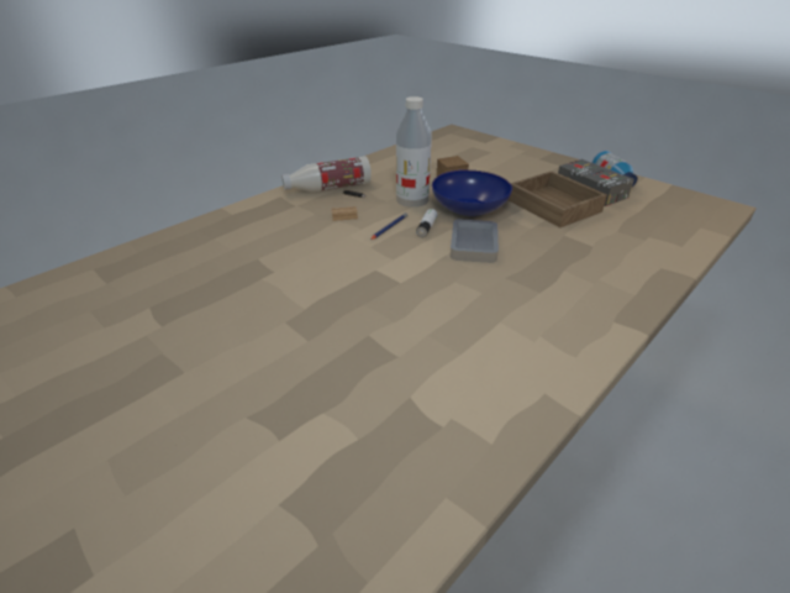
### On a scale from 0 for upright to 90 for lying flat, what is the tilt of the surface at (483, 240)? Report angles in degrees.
About 90°.

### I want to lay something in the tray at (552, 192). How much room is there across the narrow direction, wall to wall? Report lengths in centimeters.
About 10.2 centimetres.

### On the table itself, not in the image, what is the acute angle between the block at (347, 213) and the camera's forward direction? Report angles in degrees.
About 80°.

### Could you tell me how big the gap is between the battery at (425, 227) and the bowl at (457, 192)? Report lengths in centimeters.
About 1.9 centimetres.

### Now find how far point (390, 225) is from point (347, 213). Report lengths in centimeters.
About 8.7 centimetres.

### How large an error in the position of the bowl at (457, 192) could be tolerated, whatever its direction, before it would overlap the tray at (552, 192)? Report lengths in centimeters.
About 1.2 centimetres.

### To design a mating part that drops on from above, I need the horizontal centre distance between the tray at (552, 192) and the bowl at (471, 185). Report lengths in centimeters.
About 16.3 centimetres.

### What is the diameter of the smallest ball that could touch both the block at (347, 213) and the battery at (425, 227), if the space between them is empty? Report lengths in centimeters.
About 12.0 centimetres.

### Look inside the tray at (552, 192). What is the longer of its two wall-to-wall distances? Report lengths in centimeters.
About 12.4 centimetres.

